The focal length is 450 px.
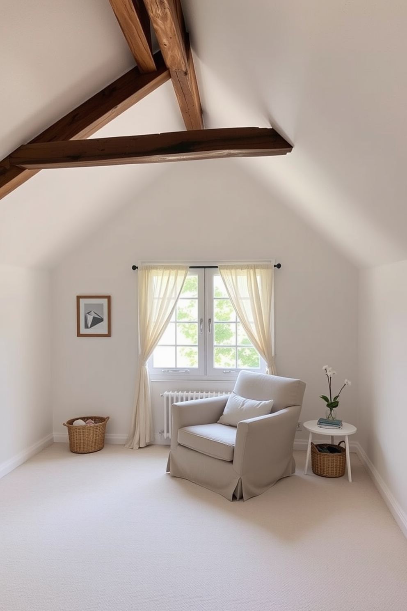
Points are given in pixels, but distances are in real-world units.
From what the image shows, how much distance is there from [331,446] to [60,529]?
7.71 ft

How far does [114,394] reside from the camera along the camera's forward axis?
4957mm

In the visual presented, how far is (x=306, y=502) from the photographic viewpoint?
340cm

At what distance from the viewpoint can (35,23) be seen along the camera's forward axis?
2.26 metres

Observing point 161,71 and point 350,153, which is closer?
point 350,153

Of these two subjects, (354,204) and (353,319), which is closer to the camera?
(354,204)

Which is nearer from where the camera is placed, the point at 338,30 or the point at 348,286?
the point at 338,30

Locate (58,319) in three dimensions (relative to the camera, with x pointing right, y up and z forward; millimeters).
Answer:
(-1610, -158, 5035)

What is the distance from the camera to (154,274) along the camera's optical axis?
487cm

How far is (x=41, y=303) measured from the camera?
481cm

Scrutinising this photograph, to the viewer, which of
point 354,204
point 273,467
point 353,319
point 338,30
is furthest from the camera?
point 353,319

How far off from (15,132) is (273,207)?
2721mm

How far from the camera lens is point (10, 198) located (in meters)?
3.31

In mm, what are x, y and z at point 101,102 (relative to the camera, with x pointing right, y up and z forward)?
(-678, 1349, 3006)

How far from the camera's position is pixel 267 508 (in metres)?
3.31

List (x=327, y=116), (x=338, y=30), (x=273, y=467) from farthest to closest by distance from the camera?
(x=273, y=467) → (x=327, y=116) → (x=338, y=30)

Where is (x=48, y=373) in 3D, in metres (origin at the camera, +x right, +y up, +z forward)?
(-1.70, -0.75, 4.97)

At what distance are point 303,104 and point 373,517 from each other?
8.97 ft

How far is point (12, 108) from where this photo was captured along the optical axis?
8.48 feet

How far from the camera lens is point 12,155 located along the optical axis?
2.93m

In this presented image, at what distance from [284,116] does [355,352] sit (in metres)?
2.81

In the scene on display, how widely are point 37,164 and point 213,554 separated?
2647mm

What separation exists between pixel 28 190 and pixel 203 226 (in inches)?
77.3
